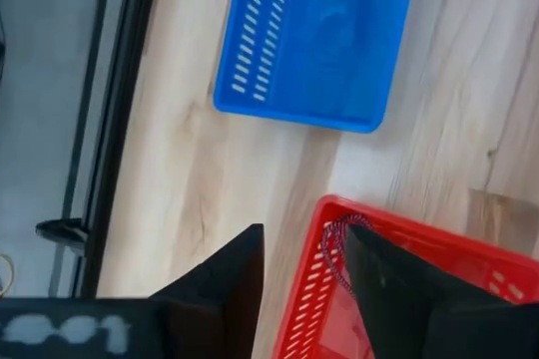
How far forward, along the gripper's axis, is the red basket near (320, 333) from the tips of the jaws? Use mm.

93 millimeters

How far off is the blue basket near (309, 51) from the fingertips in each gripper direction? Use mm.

right by 14 millimeters / up by 66 millimeters / forward by 175 millimeters

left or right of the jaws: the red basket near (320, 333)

right

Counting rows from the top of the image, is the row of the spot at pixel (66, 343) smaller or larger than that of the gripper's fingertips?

larger

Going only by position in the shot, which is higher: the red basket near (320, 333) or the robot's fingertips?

the robot's fingertips

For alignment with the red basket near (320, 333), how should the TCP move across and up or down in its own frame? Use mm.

right by 22 millimeters / down by 134 millimeters

